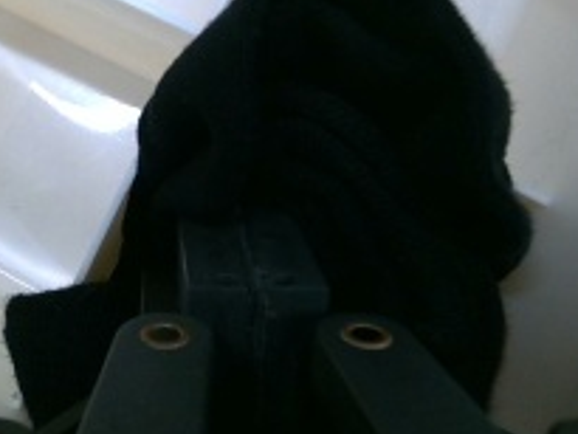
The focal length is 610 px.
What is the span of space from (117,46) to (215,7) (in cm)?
3.0

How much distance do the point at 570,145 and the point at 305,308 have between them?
4.8 cm

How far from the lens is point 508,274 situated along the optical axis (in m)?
0.09

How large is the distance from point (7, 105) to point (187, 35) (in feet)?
0.24

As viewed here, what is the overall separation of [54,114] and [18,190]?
0.064 ft

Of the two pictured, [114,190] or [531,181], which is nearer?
[531,181]

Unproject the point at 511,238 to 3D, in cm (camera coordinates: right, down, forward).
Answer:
(2.9, 0.3, 8.8)

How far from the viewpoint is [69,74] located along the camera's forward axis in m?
0.13

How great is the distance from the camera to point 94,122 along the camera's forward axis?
135 millimetres

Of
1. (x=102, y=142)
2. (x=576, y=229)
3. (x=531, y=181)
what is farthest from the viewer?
(x=102, y=142)

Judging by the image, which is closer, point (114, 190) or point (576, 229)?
point (576, 229)

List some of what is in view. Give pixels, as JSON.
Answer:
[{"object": "black sock", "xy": [345, 100]}]

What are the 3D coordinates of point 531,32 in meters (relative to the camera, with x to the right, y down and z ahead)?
(0.052, -0.040, 0.144)

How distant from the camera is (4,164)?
0.431 feet

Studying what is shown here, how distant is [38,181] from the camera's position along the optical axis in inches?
5.21

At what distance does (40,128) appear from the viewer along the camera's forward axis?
13.3 cm

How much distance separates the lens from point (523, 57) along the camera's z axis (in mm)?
142

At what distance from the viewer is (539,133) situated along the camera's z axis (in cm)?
11.8
